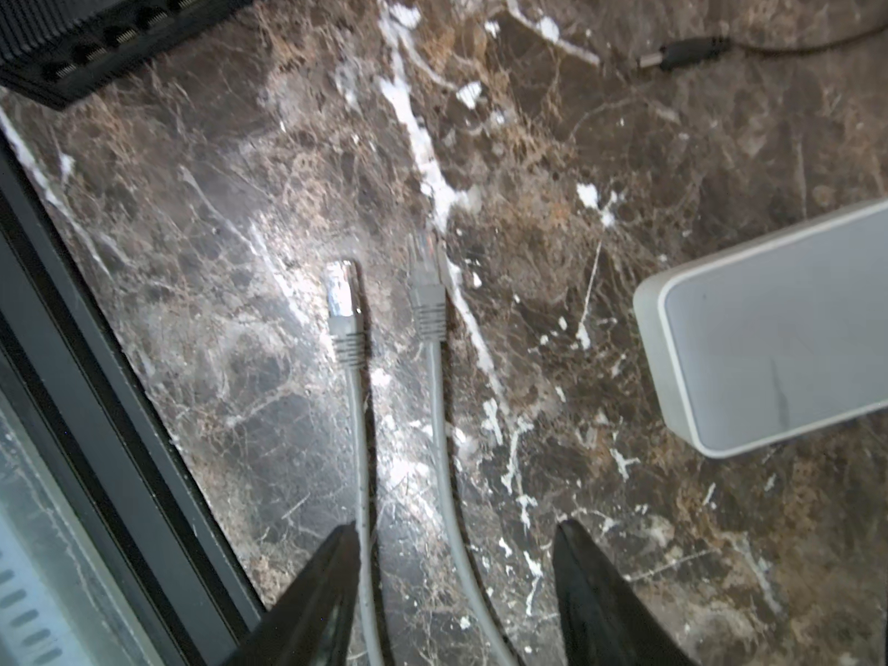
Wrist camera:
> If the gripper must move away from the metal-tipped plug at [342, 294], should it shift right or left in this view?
right
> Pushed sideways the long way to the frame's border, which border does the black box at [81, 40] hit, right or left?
right
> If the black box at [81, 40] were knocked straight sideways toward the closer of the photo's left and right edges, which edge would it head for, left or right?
left
